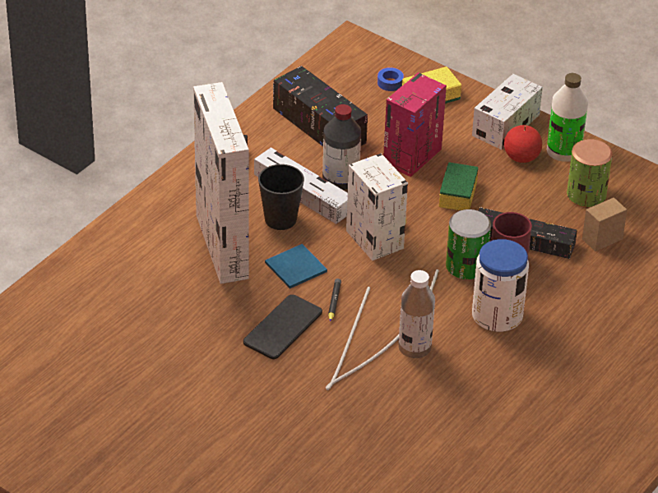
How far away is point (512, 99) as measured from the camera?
13.857 ft

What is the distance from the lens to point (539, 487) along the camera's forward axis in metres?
3.589

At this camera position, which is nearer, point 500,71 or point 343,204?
point 343,204

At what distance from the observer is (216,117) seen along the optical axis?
379.3cm

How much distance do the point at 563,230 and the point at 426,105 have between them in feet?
1.133

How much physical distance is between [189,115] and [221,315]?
6.456ft

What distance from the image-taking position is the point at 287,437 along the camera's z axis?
11.996 feet

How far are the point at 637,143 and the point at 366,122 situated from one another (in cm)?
170.6

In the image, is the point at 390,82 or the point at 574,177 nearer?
the point at 574,177

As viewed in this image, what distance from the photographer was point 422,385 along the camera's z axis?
12.310 ft

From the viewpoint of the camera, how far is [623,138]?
574.3 cm

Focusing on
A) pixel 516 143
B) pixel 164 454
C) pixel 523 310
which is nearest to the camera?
pixel 164 454

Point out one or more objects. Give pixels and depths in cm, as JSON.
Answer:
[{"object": "marker", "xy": [334, 298], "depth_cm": 388.7}, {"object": "phone", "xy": [282, 326], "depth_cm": 383.8}]

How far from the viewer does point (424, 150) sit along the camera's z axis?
415.4 cm

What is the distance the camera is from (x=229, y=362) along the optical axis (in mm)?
3781

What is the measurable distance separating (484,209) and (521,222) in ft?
0.344

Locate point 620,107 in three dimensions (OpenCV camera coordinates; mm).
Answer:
(771, -369, 5839)

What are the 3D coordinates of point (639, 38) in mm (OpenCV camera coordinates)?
(853, -573, 6065)
